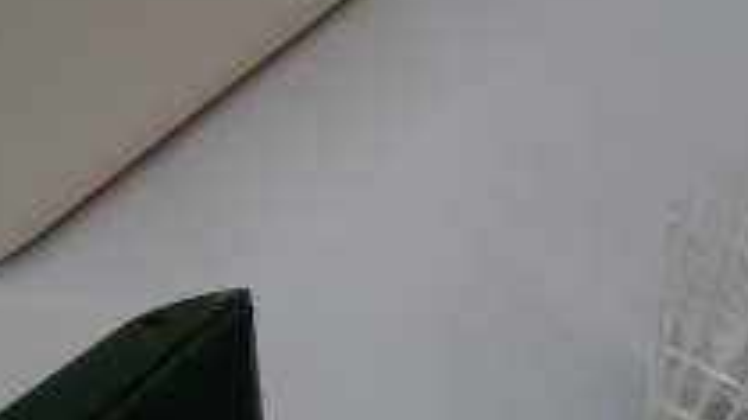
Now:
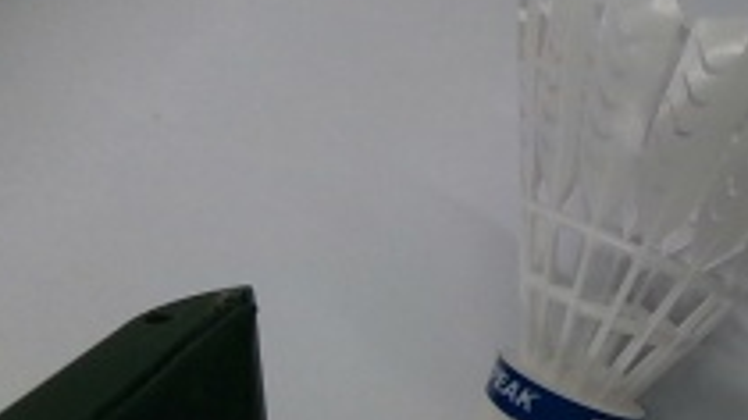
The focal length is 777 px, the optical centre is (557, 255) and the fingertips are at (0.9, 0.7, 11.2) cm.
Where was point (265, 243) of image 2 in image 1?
[422, 353]
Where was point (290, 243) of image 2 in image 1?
[444, 357]
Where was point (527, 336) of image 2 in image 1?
out of view
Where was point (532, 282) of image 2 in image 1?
[661, 404]
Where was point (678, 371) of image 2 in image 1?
out of view
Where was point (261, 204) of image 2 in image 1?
[421, 322]
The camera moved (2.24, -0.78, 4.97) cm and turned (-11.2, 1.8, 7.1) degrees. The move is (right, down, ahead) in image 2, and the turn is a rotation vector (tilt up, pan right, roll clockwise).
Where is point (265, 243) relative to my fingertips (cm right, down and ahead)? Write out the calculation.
In image 1: (422, 353)
Lens distortion: small
With the camera's turn undone = (422, 353) rotated by (11.2, -1.8, -7.1) degrees = (402, 218)
Shift in x = 402 − 265 = 137 px
Pixels from centre = 402 − 557 = -155 px
Depth = (focal length × move right − pixels from centre × move ahead) / shift = (777 × 2.24 − (-155) × 4.97) / 137 = (1740.48 − (-770.35)) / 137 = 2510.83 / 137 = 18.3 cm
Right of the camera = (x − centre x) × depth / focal length = (265 − 557) × 18.3 / 777 = -6.9 cm
Down from the camera = (y − centre y) × depth / focal length = (243 − 255) × 18.3 / 777 = -0.3 cm
Offset = (right, down, depth) − fingertips = (-6.9, -0.3, 18.3) − (0.9, 0.7, 11.2) = (-7.8, -1.0, 7.1) cm
Between the fingers? no
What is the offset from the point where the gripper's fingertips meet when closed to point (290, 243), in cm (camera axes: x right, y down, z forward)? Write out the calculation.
In image 1: (444, 357)
Lens distortion: small
With the camera's turn undone = (444, 357) rotated by (11.2, -1.8, -7.1) degrees = (424, 220)
Shift in x = 424 − 290 = 134 px
Pixels from centre = 424 − 557 = -133 px
Depth = (focal length × move right − pixels from centre × move ahead) / shift = (777 × 2.24 − (-133) × 4.97) / 134 = (1740.48 − (-661.01)) / 134 = 2401.49 / 134 = 17.9 cm
Right of the camera = (x − centre x) × depth / focal length = (290 − 557) × 17.9 / 777 = -6.2 cm
Down from the camera = (y − centre y) × depth / focal length = (243 − 255) × 17.9 / 777 = -0.3 cm
Offset = (right, down, depth) − fingertips = (-6.2, -0.3, 17.9) − (0.9, 0.7, 11.2) = (-7.1, -1.0, 6.7) cm
Between the fingers? no
